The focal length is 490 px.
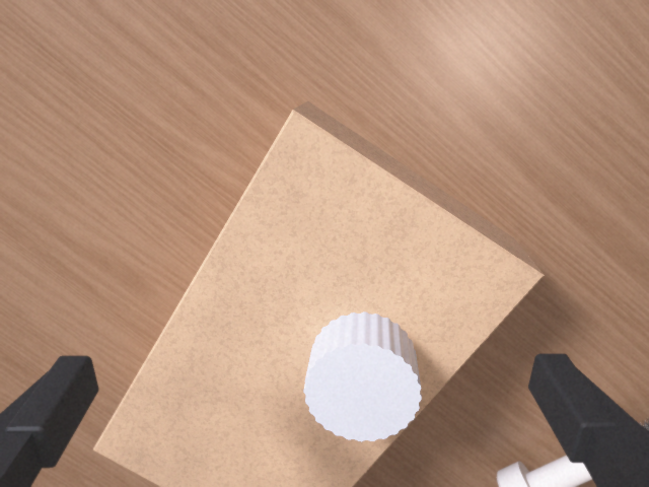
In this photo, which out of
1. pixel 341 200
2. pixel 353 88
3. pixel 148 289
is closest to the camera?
pixel 341 200

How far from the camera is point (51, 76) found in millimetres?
182

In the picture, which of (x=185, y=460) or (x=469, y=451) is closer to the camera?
(x=185, y=460)

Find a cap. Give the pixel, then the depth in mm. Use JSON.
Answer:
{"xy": [363, 377], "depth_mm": 147}

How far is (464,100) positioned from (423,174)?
2.9 cm

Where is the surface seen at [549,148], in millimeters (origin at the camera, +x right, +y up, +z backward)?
(80, 34, -174)

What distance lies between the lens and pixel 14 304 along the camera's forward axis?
0.714 feet

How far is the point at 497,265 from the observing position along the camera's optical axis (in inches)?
5.97

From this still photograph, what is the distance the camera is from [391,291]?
0.518 feet

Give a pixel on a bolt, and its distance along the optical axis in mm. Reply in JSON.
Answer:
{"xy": [547, 474], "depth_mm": 206}

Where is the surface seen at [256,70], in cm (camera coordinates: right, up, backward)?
(-2.4, 6.2, -17.4)

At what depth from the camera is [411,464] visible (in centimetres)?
22.7

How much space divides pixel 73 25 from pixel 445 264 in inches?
6.08

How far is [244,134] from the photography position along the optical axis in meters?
0.182

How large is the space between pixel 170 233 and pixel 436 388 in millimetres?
118

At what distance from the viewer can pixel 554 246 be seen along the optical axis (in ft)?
0.609

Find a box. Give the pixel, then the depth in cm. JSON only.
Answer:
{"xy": [286, 286], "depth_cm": 16.1}

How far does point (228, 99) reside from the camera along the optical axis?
178mm

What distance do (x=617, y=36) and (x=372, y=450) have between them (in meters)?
0.165
